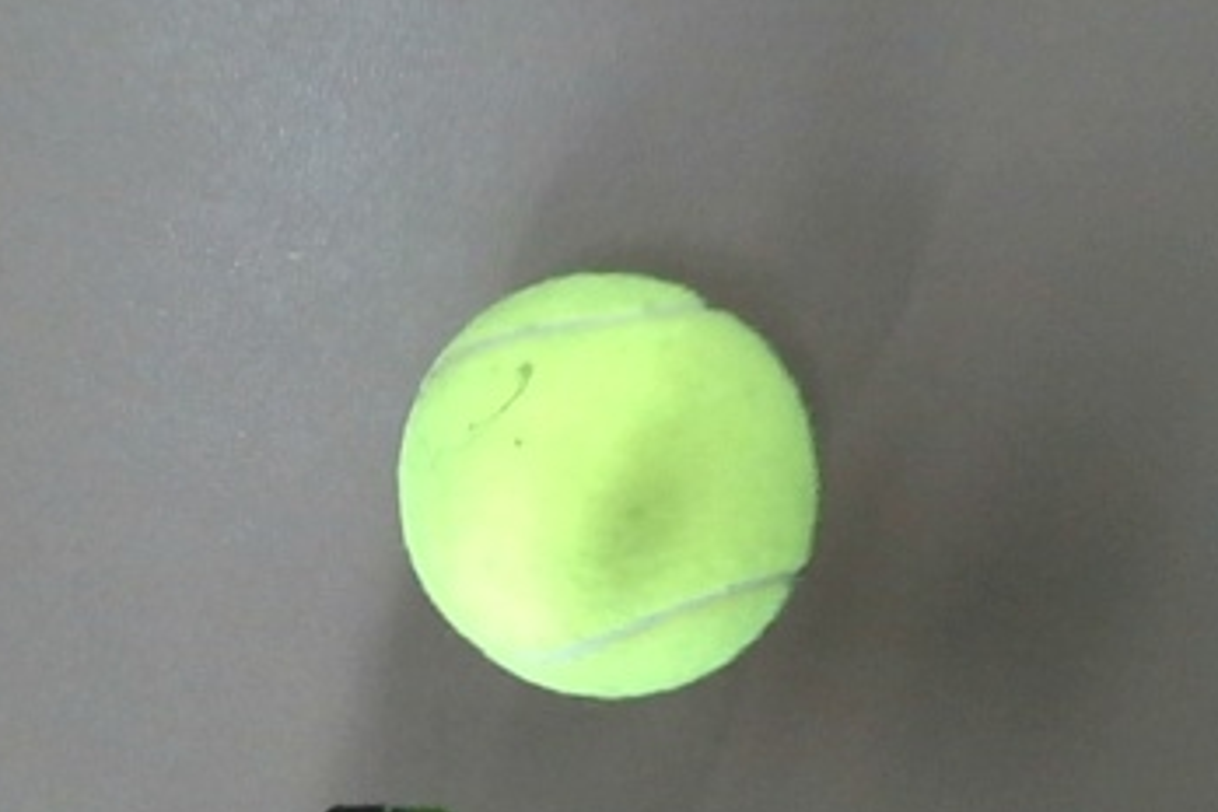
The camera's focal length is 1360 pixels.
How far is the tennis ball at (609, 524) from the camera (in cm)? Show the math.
Physical span ~ 6.6 cm
Edge pixels: (609, 274), (609, 694)
Span in pixels = 694 - 274 = 420 px
Distance from the camera = focal length * physical span / span in pixels = 1360 * 6.6 / 420 = 21.4 cm
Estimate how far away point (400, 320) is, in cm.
24.5
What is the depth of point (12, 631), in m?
0.26
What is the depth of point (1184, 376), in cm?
23.7
